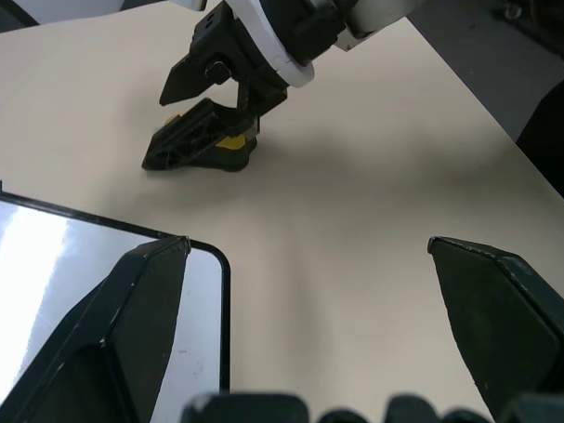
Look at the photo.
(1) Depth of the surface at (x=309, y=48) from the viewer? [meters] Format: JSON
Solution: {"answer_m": 0.18}
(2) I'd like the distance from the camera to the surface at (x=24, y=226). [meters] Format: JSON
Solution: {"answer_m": 0.16}
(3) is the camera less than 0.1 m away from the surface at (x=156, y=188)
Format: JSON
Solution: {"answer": false}
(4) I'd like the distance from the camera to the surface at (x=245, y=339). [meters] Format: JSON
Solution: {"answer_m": 0.18}
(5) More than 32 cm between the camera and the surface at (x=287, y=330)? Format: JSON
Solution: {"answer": false}
